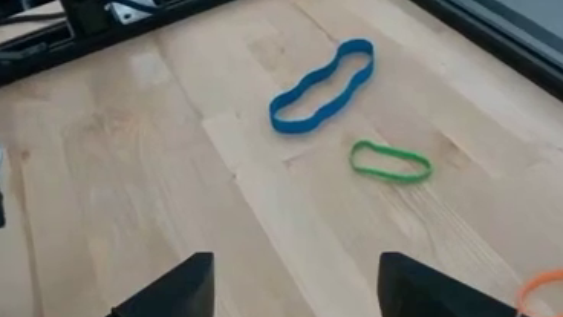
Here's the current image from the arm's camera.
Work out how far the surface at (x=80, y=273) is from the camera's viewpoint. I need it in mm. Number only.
394
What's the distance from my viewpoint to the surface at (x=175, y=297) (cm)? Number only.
7.9
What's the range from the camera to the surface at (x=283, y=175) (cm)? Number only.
44.6
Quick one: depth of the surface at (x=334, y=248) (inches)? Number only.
15.2
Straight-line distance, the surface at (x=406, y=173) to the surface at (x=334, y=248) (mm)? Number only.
98
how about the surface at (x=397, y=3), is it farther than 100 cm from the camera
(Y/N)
N
